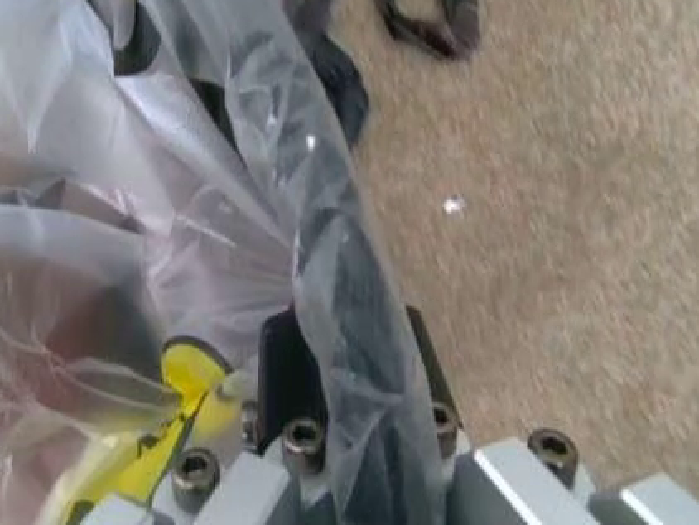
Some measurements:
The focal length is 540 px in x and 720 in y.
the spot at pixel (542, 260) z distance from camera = 32cm.
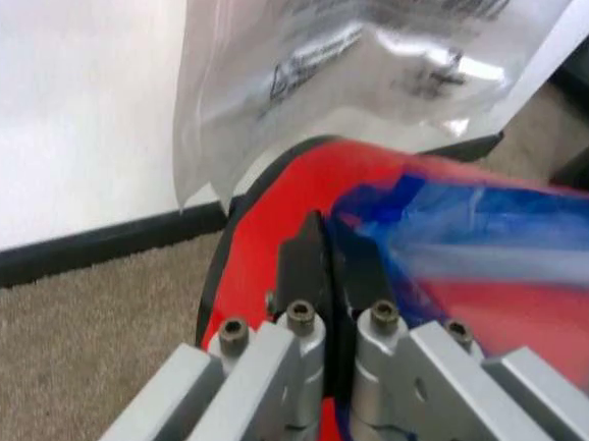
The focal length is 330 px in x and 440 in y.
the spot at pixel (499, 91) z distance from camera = 33cm.
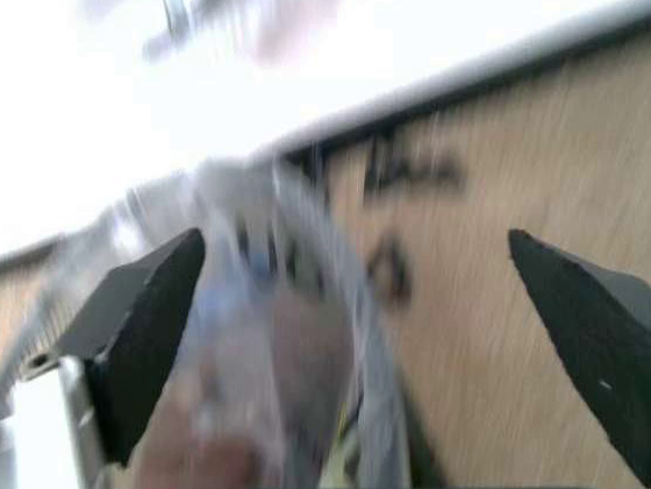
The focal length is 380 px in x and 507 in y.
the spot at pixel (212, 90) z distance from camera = 38cm.
